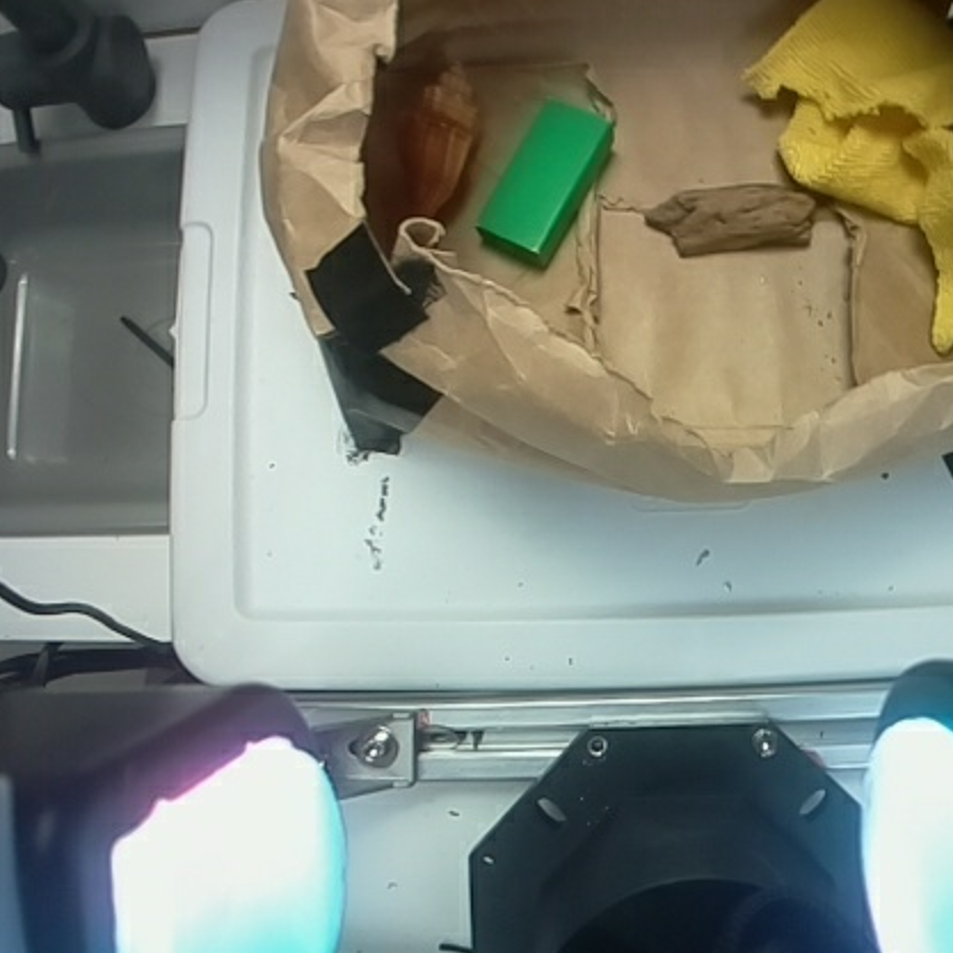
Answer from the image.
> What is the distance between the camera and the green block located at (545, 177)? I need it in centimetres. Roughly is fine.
Looks like 29 centimetres.
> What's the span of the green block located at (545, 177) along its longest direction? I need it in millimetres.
It's about 65 millimetres long.
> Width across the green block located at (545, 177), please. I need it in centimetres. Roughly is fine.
Just about 3 centimetres.
